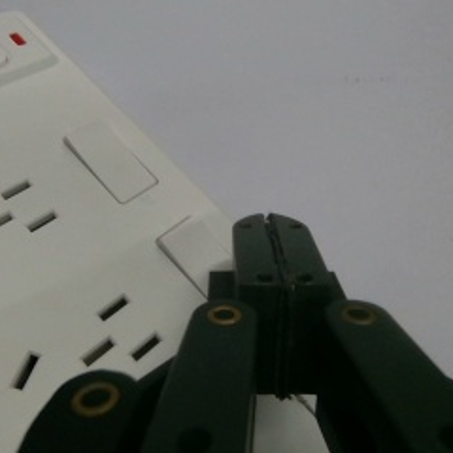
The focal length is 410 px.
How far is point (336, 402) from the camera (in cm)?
6.9
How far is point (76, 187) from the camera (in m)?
0.116
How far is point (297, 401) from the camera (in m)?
0.084
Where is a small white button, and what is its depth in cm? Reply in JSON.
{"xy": [191, 248], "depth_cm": 11.4}
